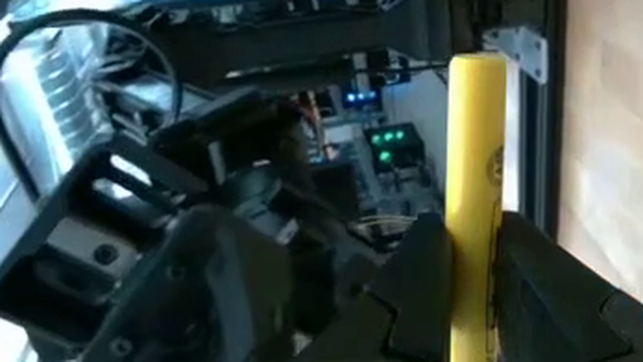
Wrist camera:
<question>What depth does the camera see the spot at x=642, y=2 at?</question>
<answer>It's about 42 centimeters away.</answer>
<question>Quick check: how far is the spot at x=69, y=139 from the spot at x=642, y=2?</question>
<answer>It's about 476 centimeters.</answer>
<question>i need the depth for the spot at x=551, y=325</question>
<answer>Around 7 centimeters.</answer>
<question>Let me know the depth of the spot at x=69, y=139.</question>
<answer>The camera is 470 centimeters from the spot at x=69, y=139.</answer>
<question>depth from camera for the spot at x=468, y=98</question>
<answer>9 centimeters, roughly.</answer>
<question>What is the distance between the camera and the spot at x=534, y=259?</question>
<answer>Its depth is about 8 centimeters.</answer>
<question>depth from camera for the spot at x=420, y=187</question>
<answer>The camera is 503 centimeters from the spot at x=420, y=187.</answer>
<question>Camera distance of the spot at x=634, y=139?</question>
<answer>Close to 48 centimeters.</answer>
